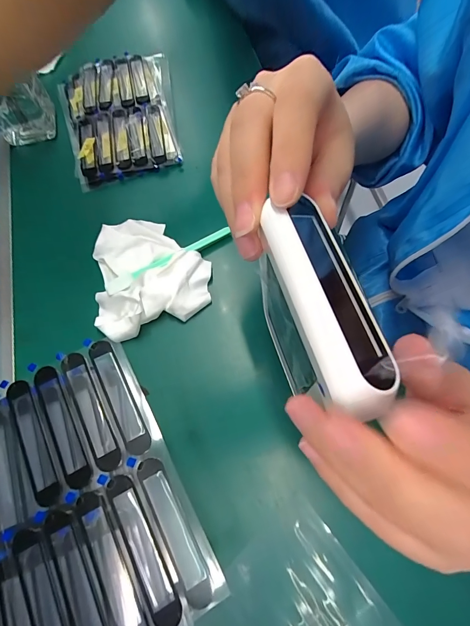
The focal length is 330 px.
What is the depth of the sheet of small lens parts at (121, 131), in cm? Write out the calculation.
Edges: (108, 58), (134, 174)
Real size: about 13.1 cm
Size in pixels = sqrt((134 - 108)^2 + (174 - 58)^2) = 119 px
Distance = focal length * real size / size in pixels = 330 * 13.1 / 119 = 36.3 cm
